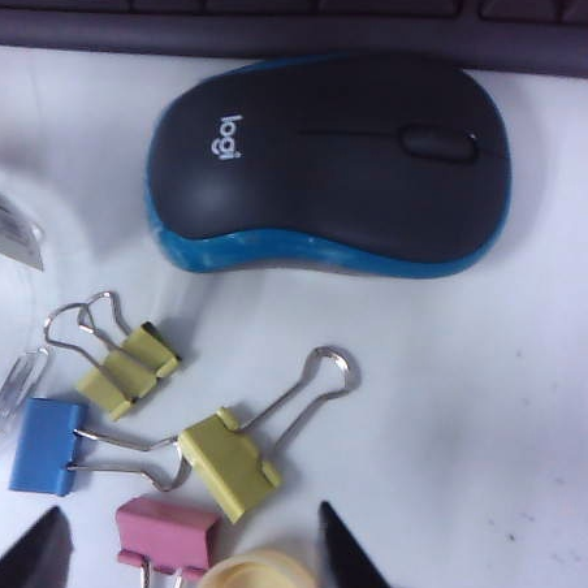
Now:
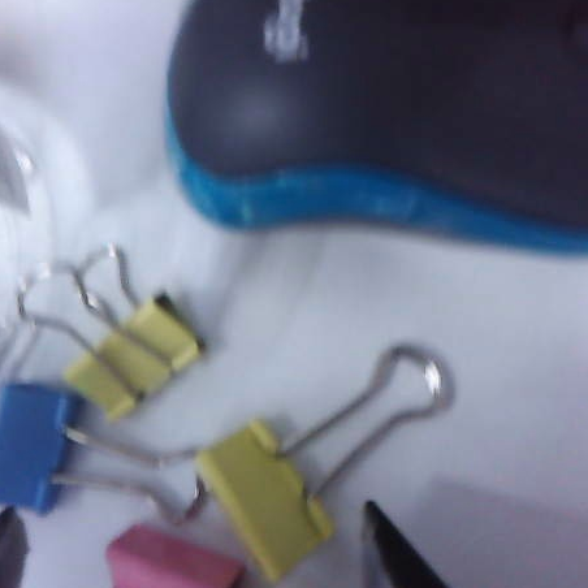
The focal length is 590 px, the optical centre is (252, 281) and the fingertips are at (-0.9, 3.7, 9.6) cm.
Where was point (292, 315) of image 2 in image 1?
[244, 330]
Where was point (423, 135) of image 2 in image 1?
[320, 207]
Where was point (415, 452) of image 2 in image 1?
[335, 420]
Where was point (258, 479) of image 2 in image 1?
[225, 450]
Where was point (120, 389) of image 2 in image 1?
[119, 394]
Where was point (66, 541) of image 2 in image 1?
[82, 514]
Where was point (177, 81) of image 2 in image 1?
[154, 174]
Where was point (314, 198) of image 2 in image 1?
[252, 249]
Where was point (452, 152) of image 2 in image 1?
[339, 217]
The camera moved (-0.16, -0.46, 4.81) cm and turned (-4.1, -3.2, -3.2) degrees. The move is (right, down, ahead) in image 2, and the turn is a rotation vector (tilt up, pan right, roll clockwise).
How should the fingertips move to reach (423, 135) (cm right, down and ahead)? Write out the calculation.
Same point in image 1: (320, 207)
Lens distortion: small
With the camera's turn undone = (320, 207) rotated by (4.1, 3.2, 3.2) degrees = (360, 168)
Disparity in x = 360 − 423 = -63 px
Pixels from centre = 360 − 252 = 108 px
Depth = (focal length × move right − pixels from centre × move ahead) ÷ disparity = (590 × (-0.16) − 108 × 4.81) ÷ (-63) = (-94.4 − 519.48) ÷ (-63) = -613.88 ÷ (-63) = 9.7 cm
Right of the camera = (x − centre x) × depth ÷ focal length = (423 − 252) × 9.7 ÷ 590 = 2.8 cm
Down from the camera = (y − centre y) × depth ÷ focal length = (135 − 281) × 9.7 ÷ 590 = -2.4 cm
From the fingertips = (right, down, depth) − fingertips = (2.8, -2.4, 9.7) − (-0.9, 3.7, 9.6) = (3.7, -6.1, 0.1) cm
Between the fingers? no
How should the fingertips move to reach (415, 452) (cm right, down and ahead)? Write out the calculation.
Same point in image 1: (335, 420)
Lens distortion: small
With the camera's turn undone = (335, 420) rotated by (4.1, 3.2, 3.2) degrees = (361, 382)
Disparity in y = 382 − 452 = -70 px
Pixels from centre = 382 − 281 = 101 px
Depth = (focal length × move down − pixels from centre × move ahead) ÷ disparity = (590 × (-0.46) − 101 × 4.81) ÷ (-70) = (-271.4 − 485.81) ÷ (-70) = -757.21 ÷ (-70) = 10.8 cm
Right of the camera = (x − centre x) × depth ÷ focal length = (415 − 252) × 10.8 ÷ 590 = 3.0 cm
Down from the camera = (y − centre y) × depth ÷ focal length = (452 − 281) × 10.8 ÷ 590 = 3.1 cm
From the fingertips = (right, down, depth) − fingertips = (3.0, 3.1, 10.8) − (-0.9, 3.7, 9.6) = (3.9, -0.6, 1.2) cm
Between the fingers? maybe
